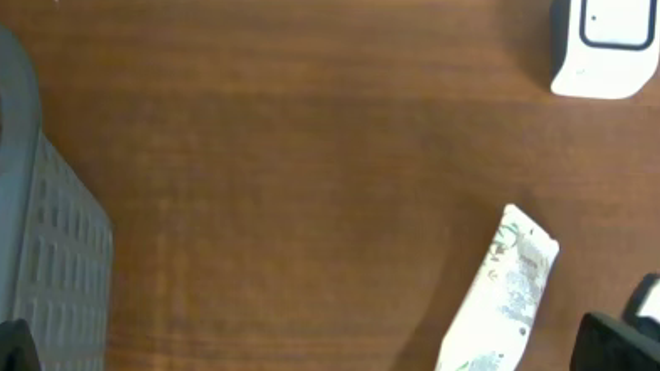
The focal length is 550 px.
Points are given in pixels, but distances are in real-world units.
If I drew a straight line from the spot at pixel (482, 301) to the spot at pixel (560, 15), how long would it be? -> ~0.309 metres
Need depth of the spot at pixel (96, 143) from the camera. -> ~0.562 metres
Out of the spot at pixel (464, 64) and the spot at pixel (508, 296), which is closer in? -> the spot at pixel (508, 296)
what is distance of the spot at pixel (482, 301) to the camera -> ~0.499 metres
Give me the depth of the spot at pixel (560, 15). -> ~0.570 metres
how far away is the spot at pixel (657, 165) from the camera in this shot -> ~0.574 metres
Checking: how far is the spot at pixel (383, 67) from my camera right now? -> ~0.594 metres
